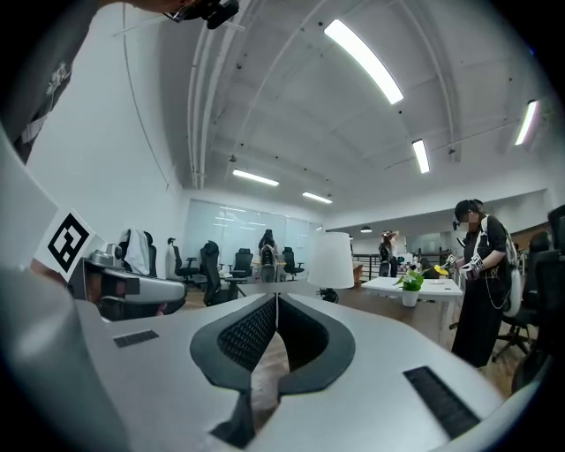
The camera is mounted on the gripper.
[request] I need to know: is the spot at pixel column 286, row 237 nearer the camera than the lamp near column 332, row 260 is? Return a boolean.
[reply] false
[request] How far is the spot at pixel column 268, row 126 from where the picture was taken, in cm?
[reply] around 257.6 cm
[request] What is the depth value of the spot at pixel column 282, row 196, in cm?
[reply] around 490.1 cm
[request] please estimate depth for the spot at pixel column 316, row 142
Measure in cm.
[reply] around 294.0 cm
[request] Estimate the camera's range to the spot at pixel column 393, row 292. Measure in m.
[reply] around 0.886 m
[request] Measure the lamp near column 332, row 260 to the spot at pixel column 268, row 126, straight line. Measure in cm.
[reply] around 322.3 cm
